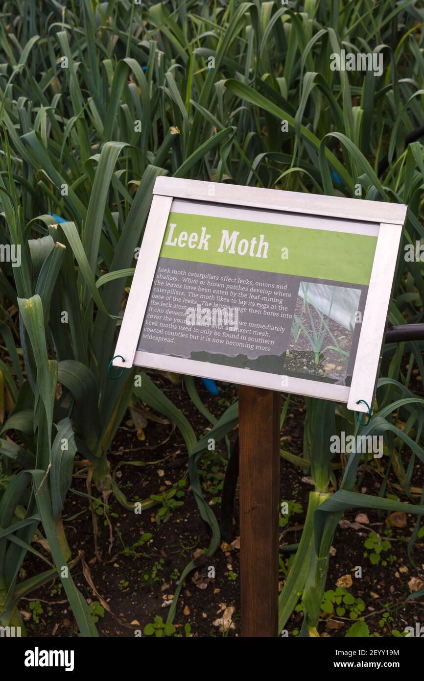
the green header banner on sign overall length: 1 foot
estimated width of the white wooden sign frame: 1 foot
